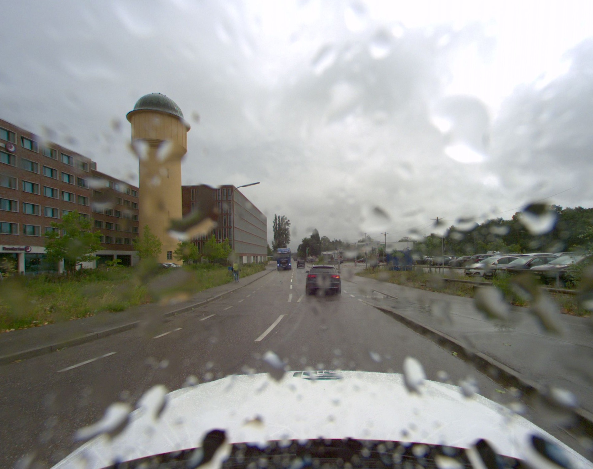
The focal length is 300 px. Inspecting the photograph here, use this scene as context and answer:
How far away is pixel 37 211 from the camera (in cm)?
4601

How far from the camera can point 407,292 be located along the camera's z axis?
1377 cm

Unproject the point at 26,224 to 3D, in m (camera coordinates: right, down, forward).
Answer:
(-37.40, -1.16, 44.01)

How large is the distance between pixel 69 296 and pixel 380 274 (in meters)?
21.2

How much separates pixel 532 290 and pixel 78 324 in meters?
14.3

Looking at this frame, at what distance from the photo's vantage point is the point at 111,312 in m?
9.69

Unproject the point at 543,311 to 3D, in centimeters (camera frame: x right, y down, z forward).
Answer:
(634, 195, 713)

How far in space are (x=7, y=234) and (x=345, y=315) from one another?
5114 centimetres

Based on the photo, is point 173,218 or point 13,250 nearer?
point 13,250

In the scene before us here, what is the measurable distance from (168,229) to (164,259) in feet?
20.9

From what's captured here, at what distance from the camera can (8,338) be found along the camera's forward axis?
289 inches

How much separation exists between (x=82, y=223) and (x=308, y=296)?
1828cm

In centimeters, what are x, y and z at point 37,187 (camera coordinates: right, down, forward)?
(-3745, -650, 4619)

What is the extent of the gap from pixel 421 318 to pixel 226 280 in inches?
759

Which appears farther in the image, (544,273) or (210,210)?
(210,210)

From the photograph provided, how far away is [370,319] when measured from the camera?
289 inches

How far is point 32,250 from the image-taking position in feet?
137

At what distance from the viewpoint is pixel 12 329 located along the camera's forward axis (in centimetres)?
710

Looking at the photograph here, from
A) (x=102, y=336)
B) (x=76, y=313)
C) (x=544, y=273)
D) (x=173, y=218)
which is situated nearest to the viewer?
(x=102, y=336)

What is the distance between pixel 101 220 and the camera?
65628 millimetres

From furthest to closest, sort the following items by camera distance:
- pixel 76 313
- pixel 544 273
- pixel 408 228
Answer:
pixel 408 228
pixel 544 273
pixel 76 313

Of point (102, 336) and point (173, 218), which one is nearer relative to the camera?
point (102, 336)

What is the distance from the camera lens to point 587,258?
911cm
